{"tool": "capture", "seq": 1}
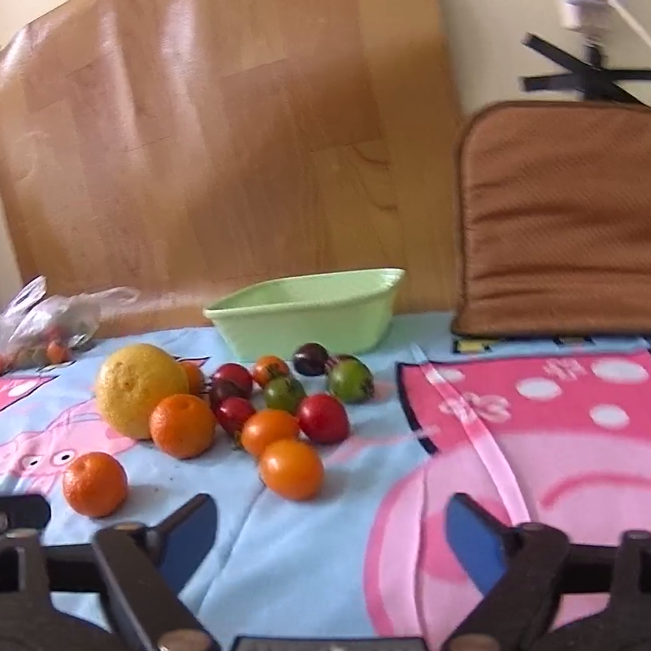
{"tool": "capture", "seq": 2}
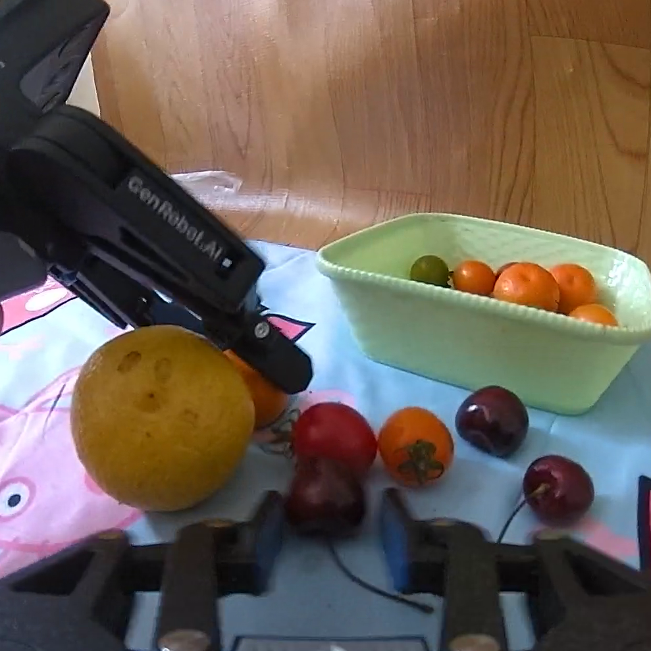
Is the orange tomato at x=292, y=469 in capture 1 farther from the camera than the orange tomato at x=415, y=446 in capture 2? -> Yes
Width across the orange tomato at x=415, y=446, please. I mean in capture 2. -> Approx. 0.025 m
